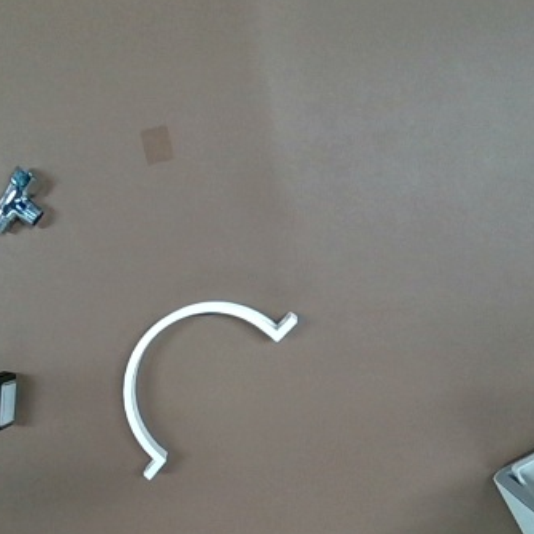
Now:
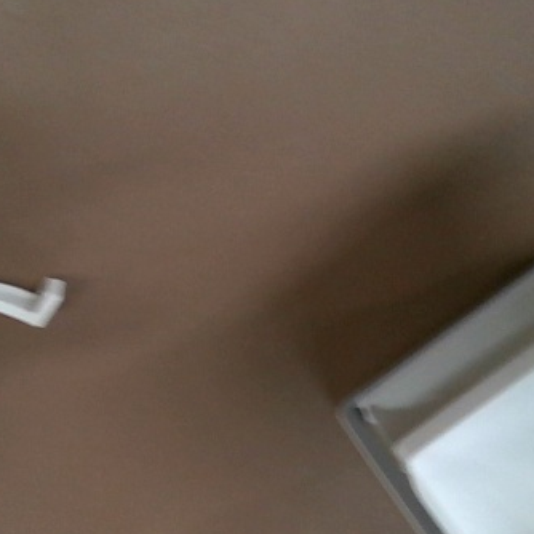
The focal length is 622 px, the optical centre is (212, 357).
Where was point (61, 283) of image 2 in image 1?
[296, 318]
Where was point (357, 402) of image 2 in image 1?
[513, 468]
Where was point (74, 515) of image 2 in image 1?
[256, 520]
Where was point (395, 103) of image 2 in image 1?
out of view
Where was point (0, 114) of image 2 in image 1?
[287, 199]
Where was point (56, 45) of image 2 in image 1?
[332, 164]
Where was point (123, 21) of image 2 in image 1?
[376, 155]
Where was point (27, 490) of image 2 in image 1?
[227, 485]
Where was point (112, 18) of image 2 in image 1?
[370, 153]
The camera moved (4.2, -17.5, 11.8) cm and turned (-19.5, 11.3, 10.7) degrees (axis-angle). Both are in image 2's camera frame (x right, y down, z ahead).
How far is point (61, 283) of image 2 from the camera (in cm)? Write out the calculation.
Match in image 1: (296, 318)
Lens distortion: small
With the camera's turn undone = (296, 318) rotated by (19.5, -11.3, -10.7) degrees = (144, 89)
Shift in y = 89 - 283 = -194 px
Pixels from centre = 89 - 357 = -268 px
Depth = (focal length × move down - pixels from centre × move ahead) / shift = (622 × (-17.5) - (-268) × 11.8) / (-194) = (-10885 - (-3162.4)) / (-194) = -7722.6 / (-194) = 39.8 cm
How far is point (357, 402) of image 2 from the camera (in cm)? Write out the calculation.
Match in image 1: (513, 468)
Lens distortion: small
With the camera's turn undone = (513, 468) rotated by (19.5, -11.3, -10.7) degrees = (370, 211)
Shift in y = 211 - 402 = -191 px
Pixels from centre = 211 - 357 = -146 px
Depth = (focal length × move down - pixels from centre × move ahead) / shift = (622 × (-17.5) - (-146) × 11.8) / (-191) = (-10885 - (-1722.8)) / (-191) = -9162.2 / (-191) = 48.0 cm
